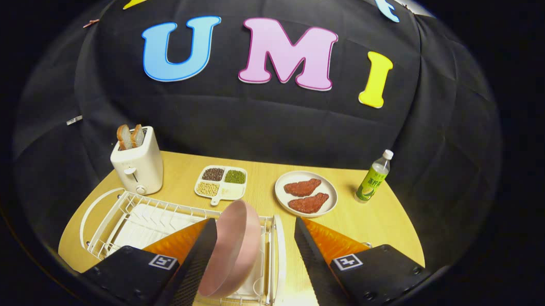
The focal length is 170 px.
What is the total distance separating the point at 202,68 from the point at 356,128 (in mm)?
668

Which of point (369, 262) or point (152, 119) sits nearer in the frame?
point (369, 262)

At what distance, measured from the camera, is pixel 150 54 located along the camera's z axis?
1.216ft

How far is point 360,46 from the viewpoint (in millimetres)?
458

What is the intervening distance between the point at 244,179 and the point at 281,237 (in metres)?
0.286

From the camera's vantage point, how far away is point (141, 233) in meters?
0.267

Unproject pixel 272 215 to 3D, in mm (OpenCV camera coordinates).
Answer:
(2, 189, 418)

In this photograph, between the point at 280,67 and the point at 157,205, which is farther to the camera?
the point at 280,67

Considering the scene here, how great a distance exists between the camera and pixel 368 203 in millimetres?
492

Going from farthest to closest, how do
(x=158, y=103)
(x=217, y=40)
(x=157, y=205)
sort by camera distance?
(x=158, y=103) → (x=217, y=40) → (x=157, y=205)

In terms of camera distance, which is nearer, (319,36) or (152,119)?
(319,36)

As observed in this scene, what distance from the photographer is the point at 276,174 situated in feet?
1.899

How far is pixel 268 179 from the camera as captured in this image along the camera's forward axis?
0.552m

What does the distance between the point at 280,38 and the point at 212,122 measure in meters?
0.420

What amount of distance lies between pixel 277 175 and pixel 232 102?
327mm

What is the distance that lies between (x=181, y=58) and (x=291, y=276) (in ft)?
2.498

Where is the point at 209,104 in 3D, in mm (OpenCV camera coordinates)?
(-216, -194, 531)

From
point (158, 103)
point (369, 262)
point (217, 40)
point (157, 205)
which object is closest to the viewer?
point (369, 262)

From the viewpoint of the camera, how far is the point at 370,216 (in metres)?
0.436

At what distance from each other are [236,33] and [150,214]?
0.667 meters

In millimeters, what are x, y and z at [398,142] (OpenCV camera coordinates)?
(741, -68, 785)

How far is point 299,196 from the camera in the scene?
1.596 feet

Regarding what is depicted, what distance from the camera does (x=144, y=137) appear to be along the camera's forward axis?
0.404m
